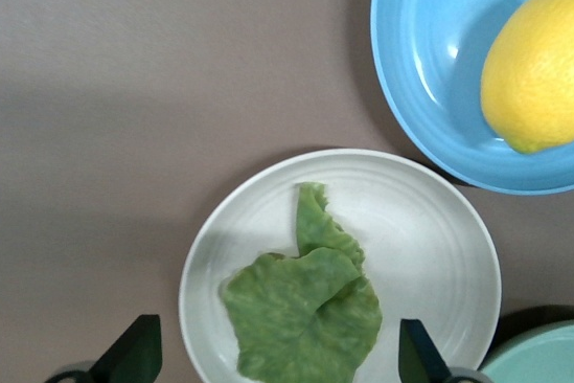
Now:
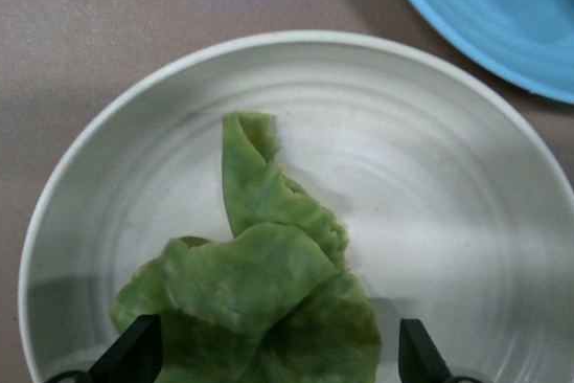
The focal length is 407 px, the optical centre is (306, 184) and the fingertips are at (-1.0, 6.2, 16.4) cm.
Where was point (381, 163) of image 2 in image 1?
[386, 213]
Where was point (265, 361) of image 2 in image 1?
[314, 326]
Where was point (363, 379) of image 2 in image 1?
[369, 342]
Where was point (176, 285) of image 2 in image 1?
[264, 281]
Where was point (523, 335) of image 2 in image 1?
[464, 315]
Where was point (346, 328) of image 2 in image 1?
[362, 308]
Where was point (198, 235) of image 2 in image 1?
[277, 252]
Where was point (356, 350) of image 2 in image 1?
[367, 322]
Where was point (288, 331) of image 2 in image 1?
[328, 309]
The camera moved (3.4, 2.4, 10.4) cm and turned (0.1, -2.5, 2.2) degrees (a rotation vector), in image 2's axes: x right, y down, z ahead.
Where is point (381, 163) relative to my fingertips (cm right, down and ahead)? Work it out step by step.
Same point in image 1: (386, 213)
Lens distortion: small
Corrected for the turn = (386, 213) rotated by (-0.1, 2.5, -2.2) degrees = (406, 211)
Shift in y = 211 − 163 = 48 px
Pixels from centre = 211 − 184 = 27 px
Depth = (focal length × move down − pixels from centre × move ahead) / shift = (407 × 2.4 − 27 × 10.4) / 48 = (976.8 − 280.8) / 48 = 696 / 48 = 14.5 cm
Right of the camera = (x − centre x) × depth / focal length = (381 − 306) × 14.5 / 407 = 2.7 cm
Down from the camera = (y − centre y) × depth / focal length = (163 − 184) × 14.5 / 407 = -0.7 cm
From the fingertips = (right, down, depth) − fingertips = (2.7, -0.7, 14.5) − (-1.0, 6.2, 16.4) = (3.7, -6.9, -1.9) cm
Between the fingers? no
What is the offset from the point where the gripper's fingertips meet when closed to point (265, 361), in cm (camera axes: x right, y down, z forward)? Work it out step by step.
Same point in image 1: (314, 326)
Lens distortion: small
Corrected for the turn = (314, 326) rotated by (-0.1, 2.5, -2.2) degrees = (337, 326)
Shift in x = 337 − 265 = 72 px
Pixels from centre = 337 − 306 = 31 px
Depth = (focal length × move right − pixels from centre × move ahead) / shift = (407 × 3.4 − 31 × 10.4) / 72 = (1383.8 − 322.4) / 72 = 1061.4 / 72 = 14.7 cm
Right of the camera = (x − centre x) × depth / focal length = (265 − 306) × 14.7 / 407 = -1.5 cm
Down from the camera = (y − centre y) × depth / focal length = (361 − 184) × 14.7 / 407 = 6.4 cm
From the fingertips = (right, down, depth) − fingertips = (-1.5, 6.4, 14.7) − (-1.0, 6.2, 16.4) = (-0.5, 0.2, -1.7) cm
Between the fingers? yes
